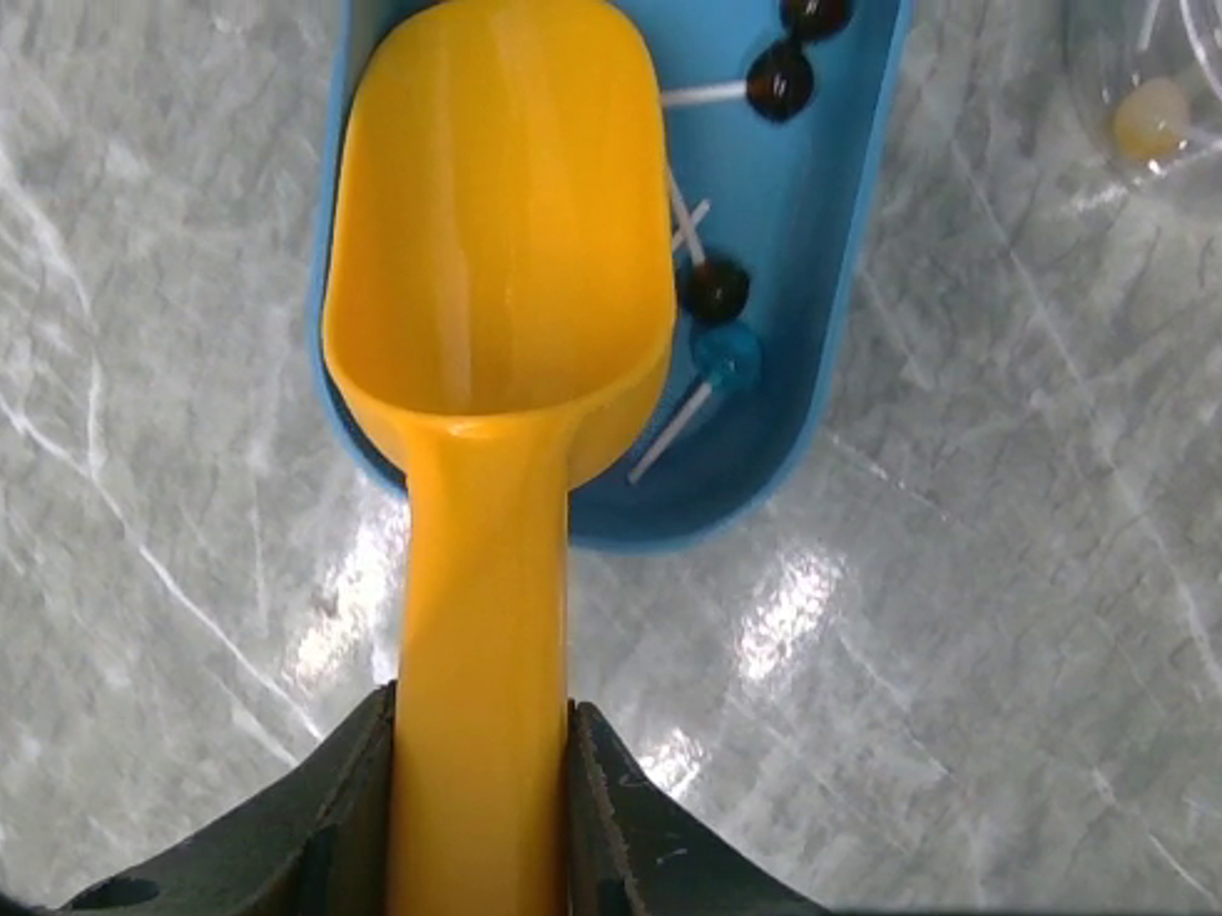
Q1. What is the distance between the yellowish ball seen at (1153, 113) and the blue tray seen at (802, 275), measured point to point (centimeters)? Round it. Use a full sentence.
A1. The distance from the yellowish ball seen at (1153, 113) to the blue tray seen at (802, 275) is 8 cm.

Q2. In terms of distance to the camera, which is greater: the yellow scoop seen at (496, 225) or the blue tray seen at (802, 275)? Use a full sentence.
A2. Of the yellow scoop seen at (496, 225) and the blue tray seen at (802, 275), the one with the larger depth is the blue tray.

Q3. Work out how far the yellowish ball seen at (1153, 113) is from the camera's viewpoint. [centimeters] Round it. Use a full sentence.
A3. Along the camera's viewing axis, the yellowish ball seen at (1153, 113) is 20 cm out.

